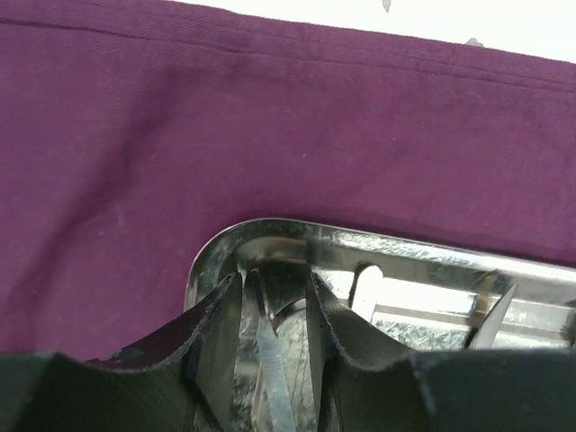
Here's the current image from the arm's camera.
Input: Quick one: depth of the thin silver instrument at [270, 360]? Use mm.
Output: Approximately 160 mm
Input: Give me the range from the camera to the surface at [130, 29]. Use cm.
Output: Approximately 12.6 cm
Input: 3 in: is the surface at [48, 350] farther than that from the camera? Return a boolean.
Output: True
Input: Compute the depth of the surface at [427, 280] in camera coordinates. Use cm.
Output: Approximately 15.3 cm
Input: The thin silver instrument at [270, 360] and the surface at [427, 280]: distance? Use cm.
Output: Approximately 7.9 cm
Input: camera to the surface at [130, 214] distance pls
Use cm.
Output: Approximately 14.3 cm
